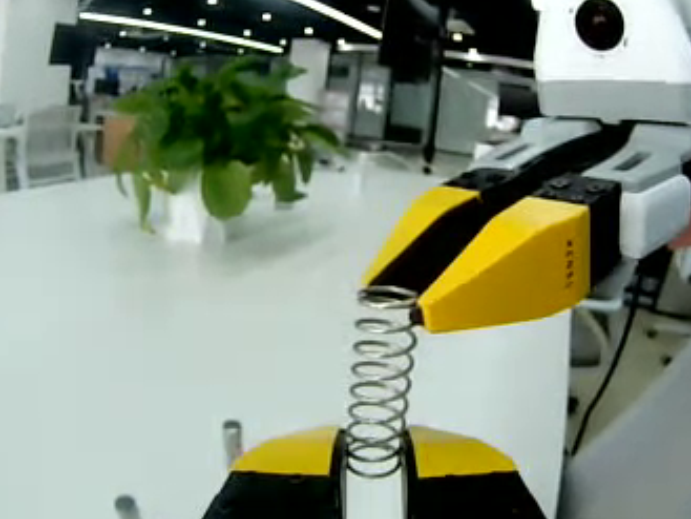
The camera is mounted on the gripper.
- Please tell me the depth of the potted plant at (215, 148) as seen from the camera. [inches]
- 23.1 in
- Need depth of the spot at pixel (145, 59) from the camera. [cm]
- 518.0 cm
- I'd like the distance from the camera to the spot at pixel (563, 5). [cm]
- 14.7 cm
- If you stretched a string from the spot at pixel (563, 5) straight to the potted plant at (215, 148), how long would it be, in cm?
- 52.1 cm
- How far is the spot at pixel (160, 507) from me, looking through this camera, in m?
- 0.228 m
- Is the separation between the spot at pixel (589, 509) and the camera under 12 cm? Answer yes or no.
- no
